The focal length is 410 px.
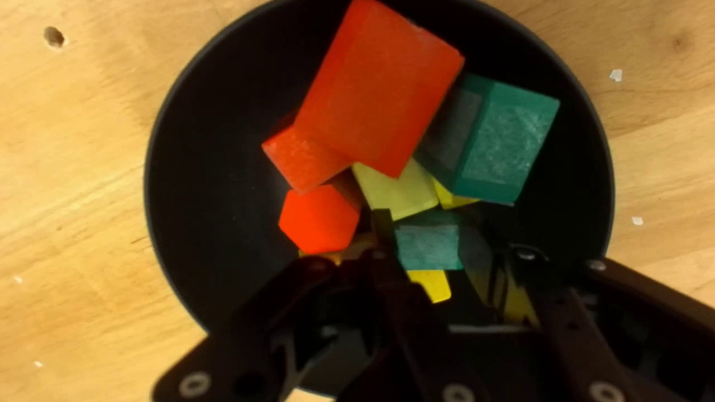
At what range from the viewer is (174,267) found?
0.18m

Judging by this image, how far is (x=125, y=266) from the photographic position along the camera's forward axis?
9.89 inches

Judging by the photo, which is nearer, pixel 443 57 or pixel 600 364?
pixel 600 364

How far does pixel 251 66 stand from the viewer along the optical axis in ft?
0.53

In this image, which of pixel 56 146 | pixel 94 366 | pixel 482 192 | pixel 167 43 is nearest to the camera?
pixel 482 192

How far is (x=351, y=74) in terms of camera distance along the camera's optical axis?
0.396 feet

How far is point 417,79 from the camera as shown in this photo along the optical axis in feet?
0.40

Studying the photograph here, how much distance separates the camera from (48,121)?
8.51 inches

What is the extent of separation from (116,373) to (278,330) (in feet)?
0.88

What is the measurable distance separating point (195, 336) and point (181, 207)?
0.428 ft

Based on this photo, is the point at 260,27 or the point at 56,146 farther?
the point at 56,146

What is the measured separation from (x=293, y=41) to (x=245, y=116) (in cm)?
4.4

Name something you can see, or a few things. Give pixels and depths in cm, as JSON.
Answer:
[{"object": "small teal block", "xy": [427, 247], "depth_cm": 17.4}, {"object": "black bowl", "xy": [213, 185], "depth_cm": 18.9}]

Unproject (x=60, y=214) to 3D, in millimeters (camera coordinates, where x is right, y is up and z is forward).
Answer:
(-175, -7, 240)

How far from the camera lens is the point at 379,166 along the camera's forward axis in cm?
13.3

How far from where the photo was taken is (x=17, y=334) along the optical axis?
28.3 centimetres

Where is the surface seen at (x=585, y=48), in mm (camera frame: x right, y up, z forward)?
(100, 68, 181)

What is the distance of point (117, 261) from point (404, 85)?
217 millimetres
